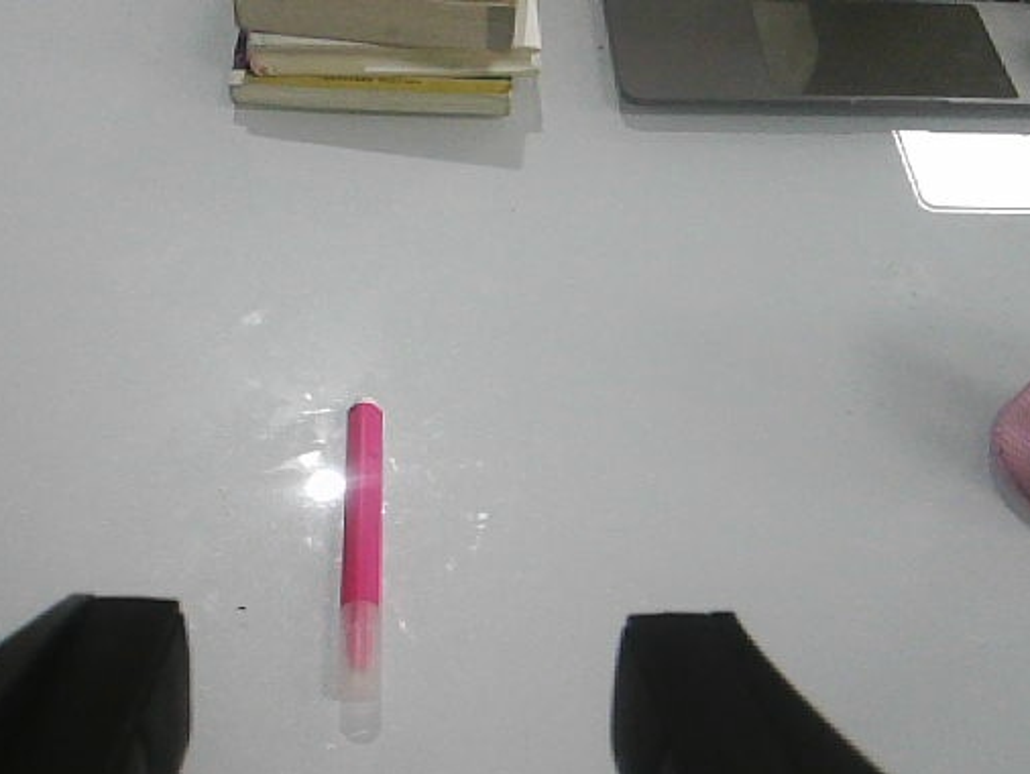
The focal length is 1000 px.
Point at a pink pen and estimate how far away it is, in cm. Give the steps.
Pixel: (363, 498)
Edges: (358, 738), (363, 400)
Size in pixels = √((363 - 358)² + (738 - 400)²) = 338 px
Real size ≈ 14.3 cm
Distance = focal length · real size / size in pixels = 1000 · 14.3 / 338 = 42.3 cm
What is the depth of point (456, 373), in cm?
45.9
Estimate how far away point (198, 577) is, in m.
0.401
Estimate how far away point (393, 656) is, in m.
0.385
